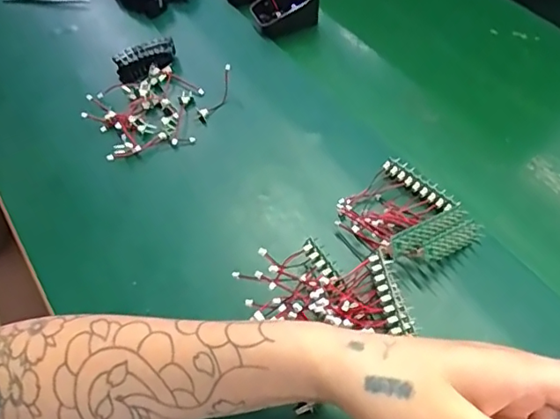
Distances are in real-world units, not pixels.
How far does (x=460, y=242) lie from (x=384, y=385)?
7.04 inches

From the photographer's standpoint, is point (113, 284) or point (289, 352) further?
point (113, 284)

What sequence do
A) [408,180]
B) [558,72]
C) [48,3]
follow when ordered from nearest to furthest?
[408,180], [558,72], [48,3]

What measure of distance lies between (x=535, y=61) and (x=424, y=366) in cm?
42.8

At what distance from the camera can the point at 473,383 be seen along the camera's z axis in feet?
0.769

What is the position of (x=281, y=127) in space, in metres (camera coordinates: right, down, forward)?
(0.001, -0.073, 0.483)

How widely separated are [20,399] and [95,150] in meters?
0.249

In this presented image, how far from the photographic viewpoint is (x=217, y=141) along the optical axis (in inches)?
19.06

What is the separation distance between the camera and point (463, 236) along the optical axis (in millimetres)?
389

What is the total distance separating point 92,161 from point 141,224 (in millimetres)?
79

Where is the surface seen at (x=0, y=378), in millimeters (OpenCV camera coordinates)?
(-152, 92, 295)

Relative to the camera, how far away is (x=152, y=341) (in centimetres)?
29.1

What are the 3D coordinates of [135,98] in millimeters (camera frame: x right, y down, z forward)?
(-136, -104, 508)

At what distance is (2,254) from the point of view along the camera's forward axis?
59.3cm

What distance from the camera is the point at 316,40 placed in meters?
0.573

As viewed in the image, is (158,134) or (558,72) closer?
(158,134)

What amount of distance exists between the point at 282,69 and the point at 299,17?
0.072 metres

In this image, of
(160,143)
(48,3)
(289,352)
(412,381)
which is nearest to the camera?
(412,381)

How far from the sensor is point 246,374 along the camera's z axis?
0.274 meters

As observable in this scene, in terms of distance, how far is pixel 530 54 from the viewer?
0.554 metres

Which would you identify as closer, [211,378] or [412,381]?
[412,381]

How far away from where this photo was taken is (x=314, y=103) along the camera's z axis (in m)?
0.504

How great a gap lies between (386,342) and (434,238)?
0.471 ft
